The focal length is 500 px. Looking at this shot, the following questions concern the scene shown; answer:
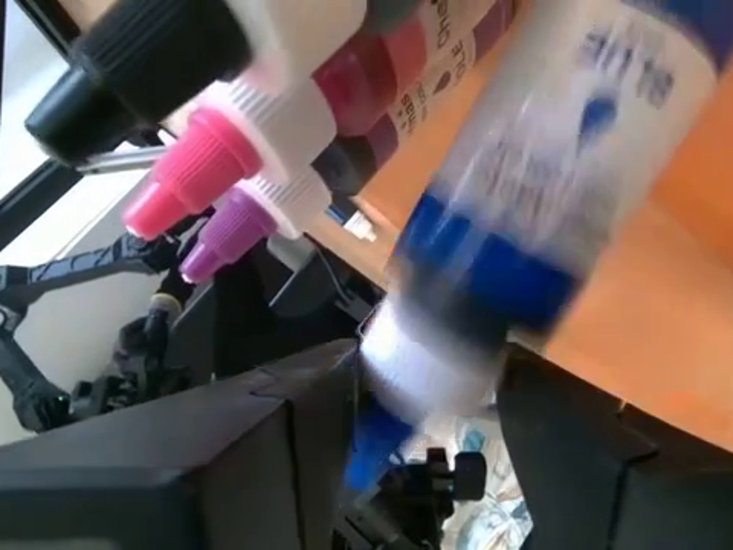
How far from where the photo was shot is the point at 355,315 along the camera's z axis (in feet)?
1.79

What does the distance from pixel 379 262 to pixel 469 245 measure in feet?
1.24

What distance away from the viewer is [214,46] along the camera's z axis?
0.222 ft

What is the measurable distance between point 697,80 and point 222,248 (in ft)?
0.33

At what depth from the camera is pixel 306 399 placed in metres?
0.07

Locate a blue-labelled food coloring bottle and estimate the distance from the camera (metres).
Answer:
[544, 168], 0.073 metres

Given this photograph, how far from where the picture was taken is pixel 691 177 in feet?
0.49

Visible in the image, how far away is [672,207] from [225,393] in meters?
0.16

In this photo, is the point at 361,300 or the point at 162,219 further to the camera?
the point at 361,300

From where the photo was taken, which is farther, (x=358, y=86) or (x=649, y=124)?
(x=358, y=86)

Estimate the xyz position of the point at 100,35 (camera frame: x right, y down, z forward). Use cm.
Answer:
(-3.5, -3.1, 6.6)

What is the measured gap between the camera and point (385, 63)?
94mm

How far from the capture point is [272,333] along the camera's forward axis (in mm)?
1048

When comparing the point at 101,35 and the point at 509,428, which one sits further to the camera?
the point at 509,428

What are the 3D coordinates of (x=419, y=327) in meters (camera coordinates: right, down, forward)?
(0.009, 0.009, 0.086)

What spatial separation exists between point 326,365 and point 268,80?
0.159 ft

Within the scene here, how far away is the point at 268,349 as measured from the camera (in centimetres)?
101.0

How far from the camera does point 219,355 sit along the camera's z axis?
0.90 metres
